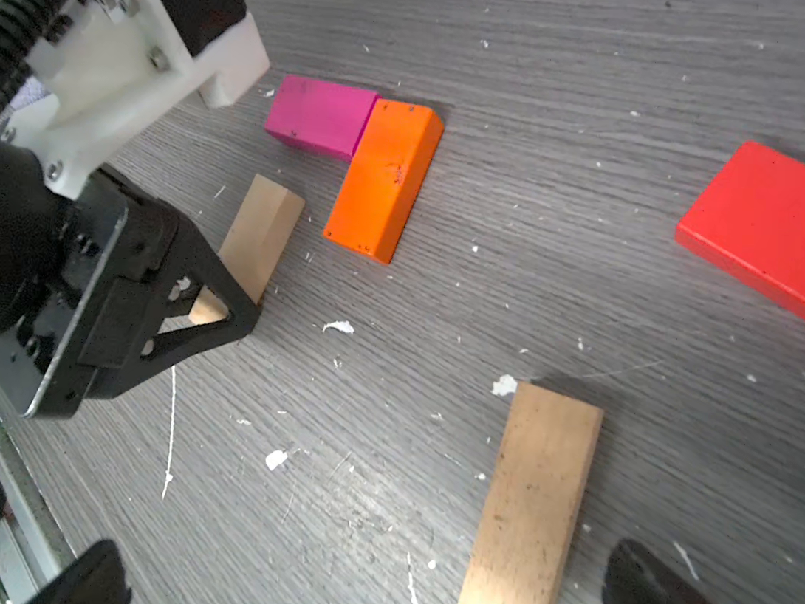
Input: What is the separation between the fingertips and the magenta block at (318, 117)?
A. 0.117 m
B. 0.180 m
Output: B.
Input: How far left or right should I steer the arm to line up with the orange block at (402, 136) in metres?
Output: 0.009 m to the right
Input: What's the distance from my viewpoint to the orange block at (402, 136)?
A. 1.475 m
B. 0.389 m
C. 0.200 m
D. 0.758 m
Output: C.
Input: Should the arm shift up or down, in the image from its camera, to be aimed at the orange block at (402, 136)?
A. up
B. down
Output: A.
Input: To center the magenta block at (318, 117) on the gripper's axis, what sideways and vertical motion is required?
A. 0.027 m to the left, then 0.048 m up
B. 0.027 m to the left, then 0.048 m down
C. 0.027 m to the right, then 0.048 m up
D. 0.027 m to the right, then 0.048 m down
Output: A.
